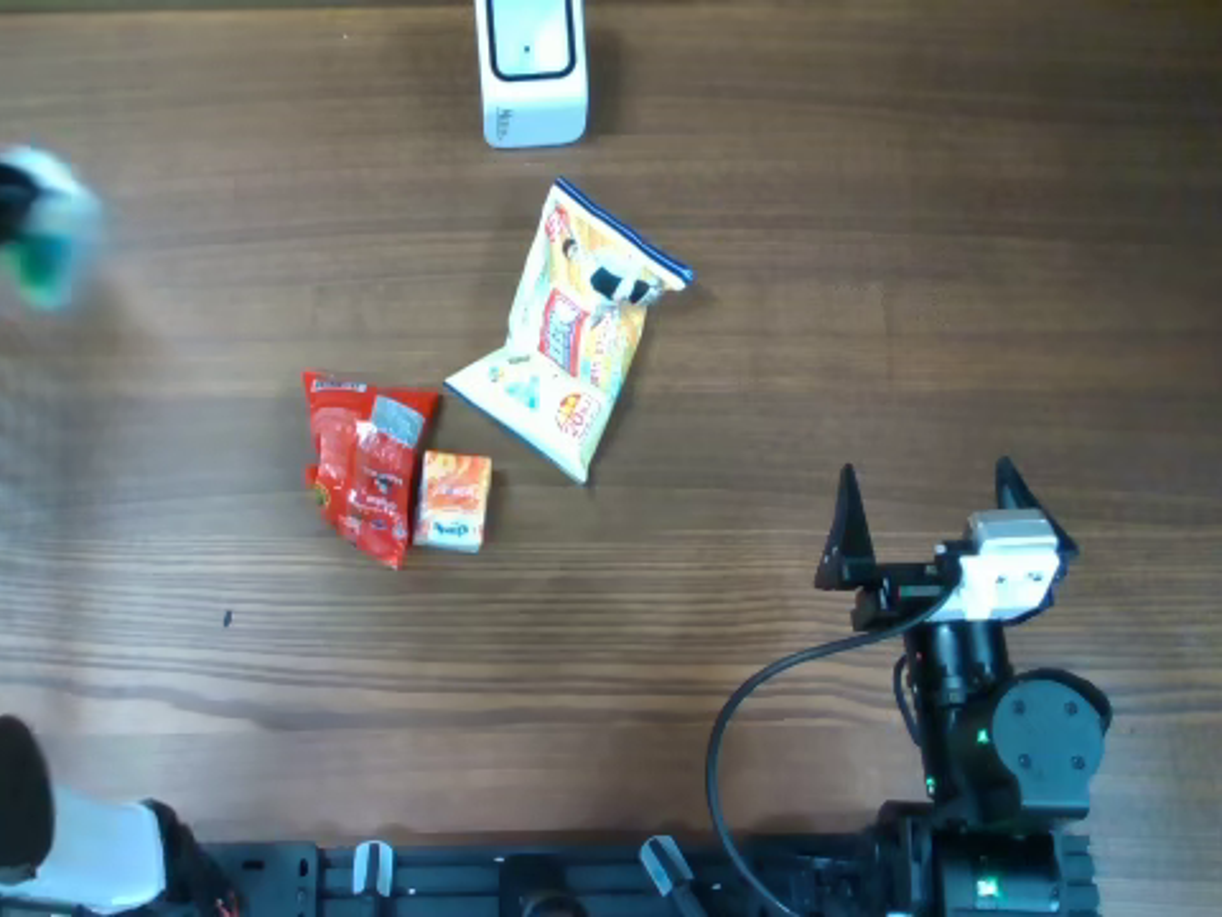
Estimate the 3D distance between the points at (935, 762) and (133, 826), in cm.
46.1
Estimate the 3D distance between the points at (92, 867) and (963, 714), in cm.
46.8
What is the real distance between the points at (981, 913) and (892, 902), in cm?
9.1
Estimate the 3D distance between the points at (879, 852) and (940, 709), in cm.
10.1
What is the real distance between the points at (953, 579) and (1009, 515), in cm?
8.9
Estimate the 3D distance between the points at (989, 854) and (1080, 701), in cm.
10.8
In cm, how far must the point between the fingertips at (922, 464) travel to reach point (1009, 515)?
6.3
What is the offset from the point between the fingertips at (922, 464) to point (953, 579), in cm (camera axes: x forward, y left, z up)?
-6.2, 0.6, -6.7
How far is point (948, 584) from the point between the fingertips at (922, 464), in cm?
9.4
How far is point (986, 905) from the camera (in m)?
0.623
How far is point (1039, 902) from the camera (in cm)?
62.3
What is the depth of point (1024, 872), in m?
0.630
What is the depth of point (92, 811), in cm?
62.2
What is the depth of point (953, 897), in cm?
62.5
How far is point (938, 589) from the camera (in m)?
0.679
